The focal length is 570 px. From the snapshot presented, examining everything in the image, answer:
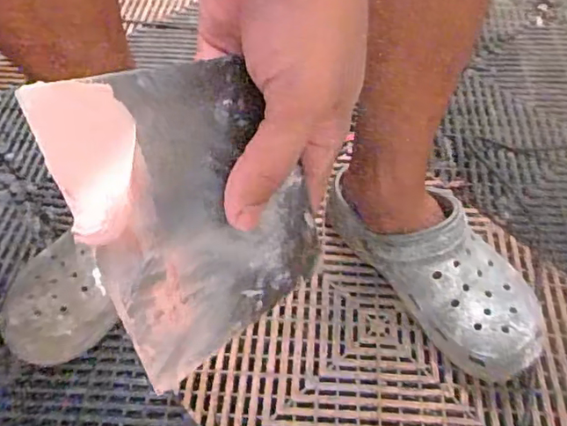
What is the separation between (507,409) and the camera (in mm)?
535

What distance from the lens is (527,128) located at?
2.481 feet

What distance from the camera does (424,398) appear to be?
543 mm

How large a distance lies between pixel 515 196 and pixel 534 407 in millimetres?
262

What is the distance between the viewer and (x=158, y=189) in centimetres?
23.0

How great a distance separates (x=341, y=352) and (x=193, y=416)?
156 mm

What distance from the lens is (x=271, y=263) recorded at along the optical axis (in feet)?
0.896

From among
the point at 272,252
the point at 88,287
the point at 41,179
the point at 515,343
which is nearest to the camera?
the point at 272,252

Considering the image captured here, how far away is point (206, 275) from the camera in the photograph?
0.835 feet

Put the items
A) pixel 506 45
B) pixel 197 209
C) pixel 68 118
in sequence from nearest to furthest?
1. pixel 68 118
2. pixel 197 209
3. pixel 506 45

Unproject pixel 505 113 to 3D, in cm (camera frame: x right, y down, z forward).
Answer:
(30.5, -13.7, 77.5)

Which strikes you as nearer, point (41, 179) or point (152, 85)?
point (152, 85)

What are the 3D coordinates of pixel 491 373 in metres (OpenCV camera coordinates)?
(0.187, 0.144, 0.508)

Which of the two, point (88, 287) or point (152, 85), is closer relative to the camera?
point (152, 85)

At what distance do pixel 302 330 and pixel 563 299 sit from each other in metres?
0.282

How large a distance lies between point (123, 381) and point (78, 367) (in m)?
0.050

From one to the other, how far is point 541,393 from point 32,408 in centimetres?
48.8

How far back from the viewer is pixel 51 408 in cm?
55.1

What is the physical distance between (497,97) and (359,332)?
1.369 feet

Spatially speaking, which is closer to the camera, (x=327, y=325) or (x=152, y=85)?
(x=152, y=85)

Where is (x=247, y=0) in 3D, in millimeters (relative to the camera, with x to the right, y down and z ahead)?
(-14, -80, 215)

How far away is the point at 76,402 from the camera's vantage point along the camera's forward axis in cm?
55.4

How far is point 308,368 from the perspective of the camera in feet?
1.855
